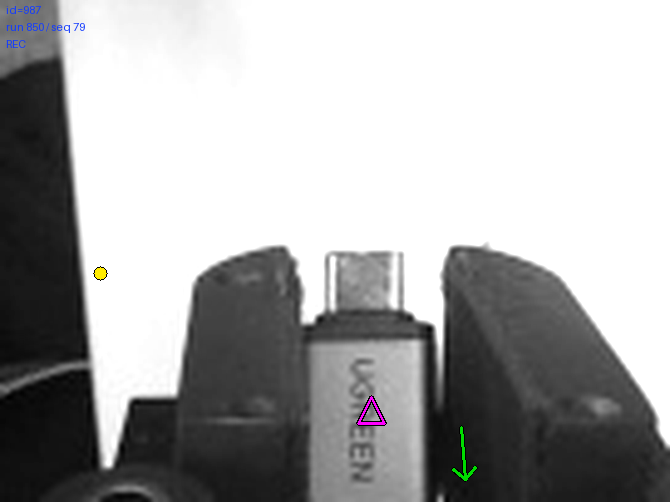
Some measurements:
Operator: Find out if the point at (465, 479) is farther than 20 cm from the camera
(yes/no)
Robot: No.
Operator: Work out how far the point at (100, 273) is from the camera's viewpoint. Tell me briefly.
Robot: The camera is 27.9 cm from the point at (100, 273).
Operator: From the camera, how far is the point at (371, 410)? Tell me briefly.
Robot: Approximately 9.3 cm.
